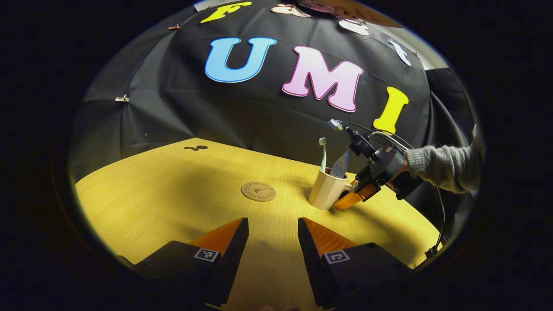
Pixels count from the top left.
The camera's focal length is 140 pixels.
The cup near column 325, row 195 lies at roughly 30.7 cm from the camera.
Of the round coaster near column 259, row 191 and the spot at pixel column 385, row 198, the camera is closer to the round coaster near column 259, row 191.
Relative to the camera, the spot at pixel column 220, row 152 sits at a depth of 57.9 cm.
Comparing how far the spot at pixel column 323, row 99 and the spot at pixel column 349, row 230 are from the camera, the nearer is the spot at pixel column 349, row 230.
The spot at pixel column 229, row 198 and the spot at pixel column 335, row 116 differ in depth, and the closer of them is the spot at pixel column 229, row 198.
